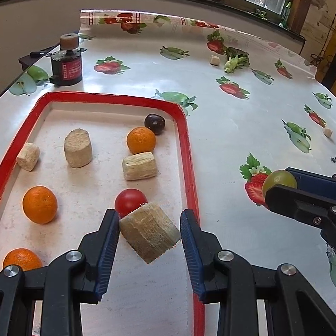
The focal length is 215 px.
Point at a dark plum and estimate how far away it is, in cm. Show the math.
Position in the image: (154, 123)
Edges: (146, 116), (163, 129)
Size in the image = sqrt((163 - 146)^2 + (129 - 116)^2) = 21 px
True size ≈ 2.8 cm
Depth = focal length * true size / size in the image = 215 * 2.8 / 21 = 28.7 cm
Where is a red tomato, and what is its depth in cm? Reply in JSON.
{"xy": [130, 202], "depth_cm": 19.2}
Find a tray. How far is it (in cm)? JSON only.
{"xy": [188, 154], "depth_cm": 24.5}
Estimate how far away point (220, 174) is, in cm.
26.5
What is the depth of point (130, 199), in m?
0.193
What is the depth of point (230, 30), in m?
0.523
